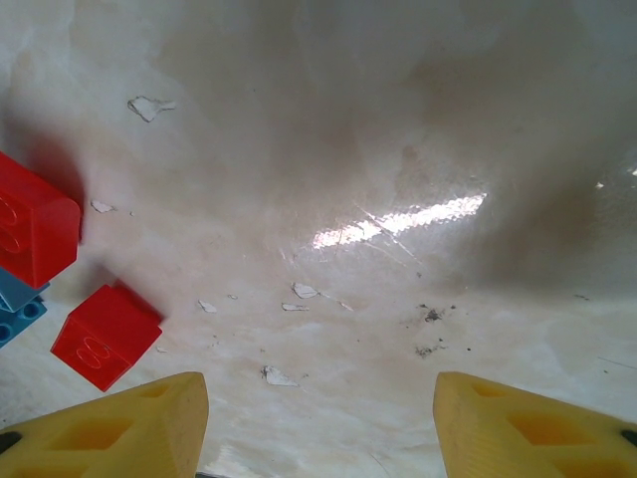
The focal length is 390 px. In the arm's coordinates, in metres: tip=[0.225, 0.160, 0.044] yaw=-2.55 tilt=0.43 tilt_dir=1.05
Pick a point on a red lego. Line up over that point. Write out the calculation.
Red lego: pixel (41, 218)
Going straight down, the gripper lands at: (365, 292)
Error right in the image: about -0.102 m
Error up in the image: about 0.017 m
Image right, in the arm's axes = (cos(yaw), sin(yaw)) = (cos(-2.55), sin(-2.55)) = (-0.830, -0.558)
Image up, in the arm's axes = (-sin(yaw), cos(yaw)) = (0.558, -0.830)
Move = error right * image right + error up * image up = -0.102 * (-0.830, -0.558) + 0.017 * (0.558, -0.830) = (0.094, 0.043) m
New position = tip + move = (0.225, 0.160) + (0.094, 0.043) = (0.319, 0.203) m
Distance to move = sqrt(0.094^2 + 0.043^2) = 0.103 m
Already lined up (within 0.02 m)? 0.103 >= 0.02, so no
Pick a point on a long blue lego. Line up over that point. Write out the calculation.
Long blue lego: pixel (16, 294)
Going straight down, the gripper lands at: (365, 292)
Error right in the image: about -0.147 m
Error up in the image: about -0.034 m
Image right, in the arm's axes = (cos(yaw), sin(yaw)) = (cos(-2.55), sin(-2.55)) = (-0.830, -0.558)
Image up, in the arm's axes = (-sin(yaw), cos(yaw)) = (0.558, -0.830)
Move = error right * image right + error up * image up = -0.147 * (-0.830, -0.558) + (-0.034) * (0.558, -0.830) = (0.103, 0.110) m
New position = tip + move = (0.225, 0.160) + (0.103, 0.110) = (0.328, 0.270) m
Distance to move = sqrt(0.103^2 + 0.110^2) = 0.151 m
Already lined up (within 0.02 m)? 0.151 >= 0.02, so no
